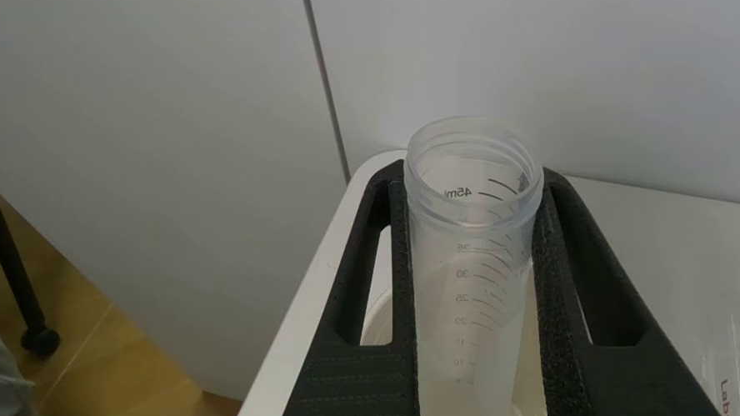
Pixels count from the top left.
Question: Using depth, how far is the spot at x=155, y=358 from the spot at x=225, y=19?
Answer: 1.121 metres

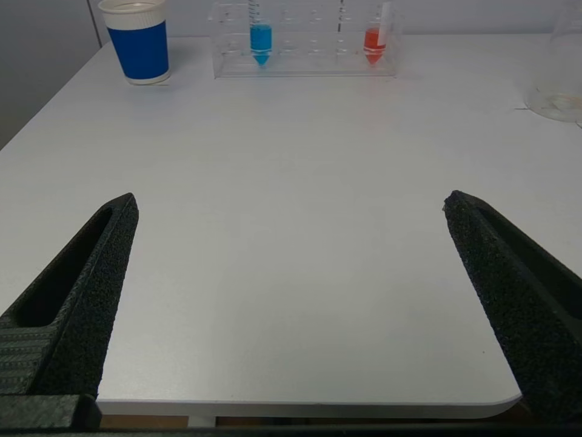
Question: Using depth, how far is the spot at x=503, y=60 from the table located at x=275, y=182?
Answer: 0.425 metres

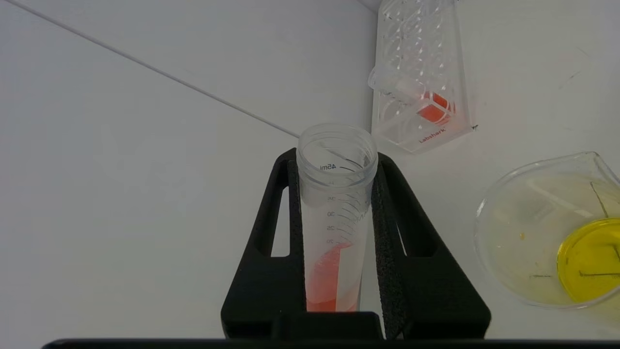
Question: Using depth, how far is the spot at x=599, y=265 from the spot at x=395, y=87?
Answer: 0.230 metres

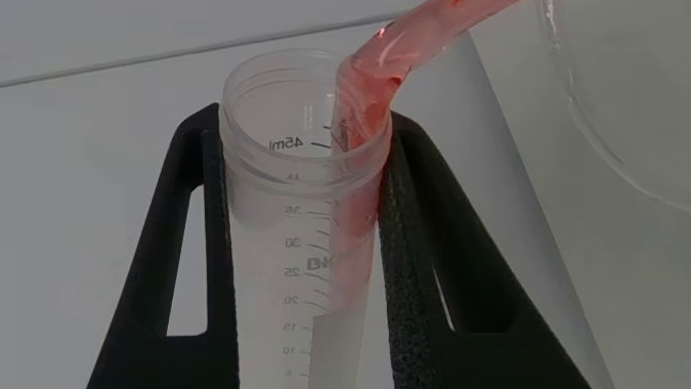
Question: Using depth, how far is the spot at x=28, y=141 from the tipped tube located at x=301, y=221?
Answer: 0.316 metres

